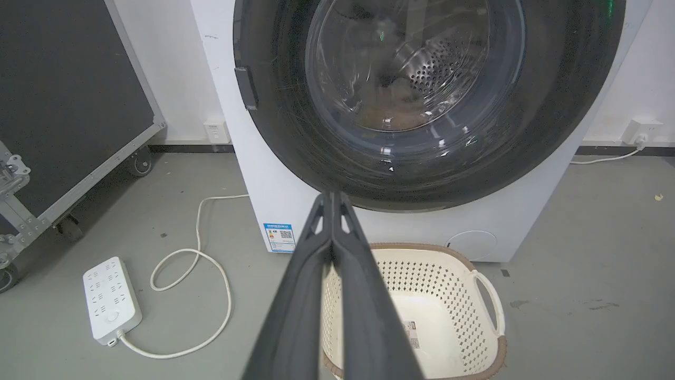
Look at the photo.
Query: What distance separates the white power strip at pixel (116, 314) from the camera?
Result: 56.8 centimeters
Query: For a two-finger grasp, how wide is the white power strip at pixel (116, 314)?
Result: 11.0 centimeters
